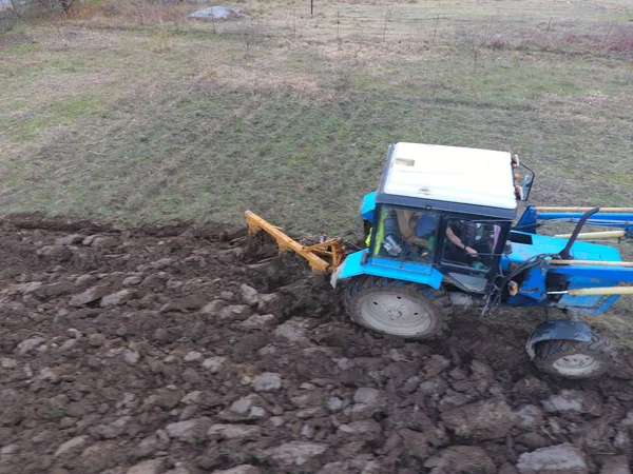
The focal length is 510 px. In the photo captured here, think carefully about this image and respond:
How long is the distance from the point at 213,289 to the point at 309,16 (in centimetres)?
1693

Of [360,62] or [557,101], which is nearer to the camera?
[557,101]

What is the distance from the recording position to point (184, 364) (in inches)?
207

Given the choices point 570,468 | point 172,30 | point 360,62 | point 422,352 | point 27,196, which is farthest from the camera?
point 172,30

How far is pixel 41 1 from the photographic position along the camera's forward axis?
20.8m

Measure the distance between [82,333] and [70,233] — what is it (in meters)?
2.73

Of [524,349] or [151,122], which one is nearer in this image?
[524,349]

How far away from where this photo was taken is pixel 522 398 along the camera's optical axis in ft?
16.6

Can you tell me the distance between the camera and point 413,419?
4816 millimetres

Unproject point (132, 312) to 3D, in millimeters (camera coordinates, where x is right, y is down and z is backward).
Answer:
(-2130, 873, -5953)

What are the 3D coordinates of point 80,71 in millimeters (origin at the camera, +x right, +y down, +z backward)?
(-6598, -4649, -14398)

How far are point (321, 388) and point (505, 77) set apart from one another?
1152 centimetres

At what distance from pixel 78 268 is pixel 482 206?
208 inches

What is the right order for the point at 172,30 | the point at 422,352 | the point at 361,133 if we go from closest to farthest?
the point at 422,352
the point at 361,133
the point at 172,30

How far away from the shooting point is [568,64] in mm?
14766

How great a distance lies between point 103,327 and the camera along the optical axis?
573cm

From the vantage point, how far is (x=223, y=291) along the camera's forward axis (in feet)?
20.9

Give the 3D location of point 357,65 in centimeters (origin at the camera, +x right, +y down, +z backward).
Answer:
(115, -484, -1452)

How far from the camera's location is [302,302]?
619cm

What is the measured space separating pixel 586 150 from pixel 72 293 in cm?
940

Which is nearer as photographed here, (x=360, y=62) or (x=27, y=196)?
(x=27, y=196)

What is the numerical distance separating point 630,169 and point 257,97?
8.02 meters

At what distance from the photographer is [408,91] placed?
12789 mm
